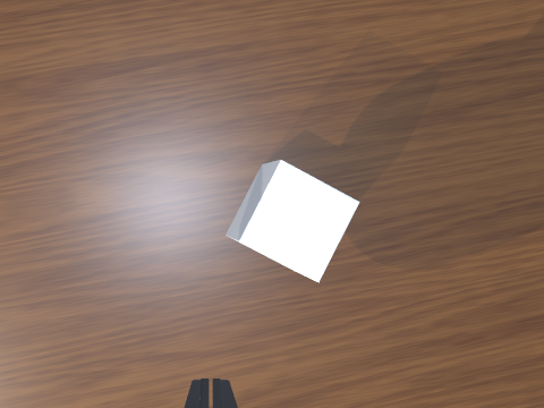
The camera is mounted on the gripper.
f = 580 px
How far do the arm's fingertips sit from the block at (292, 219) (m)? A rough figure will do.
Roughly 0.09 meters
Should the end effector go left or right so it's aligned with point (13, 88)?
Left
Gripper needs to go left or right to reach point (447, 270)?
Right
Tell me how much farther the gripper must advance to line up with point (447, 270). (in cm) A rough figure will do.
Roughly 11 centimeters
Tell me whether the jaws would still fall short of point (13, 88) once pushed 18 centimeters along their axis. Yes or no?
No
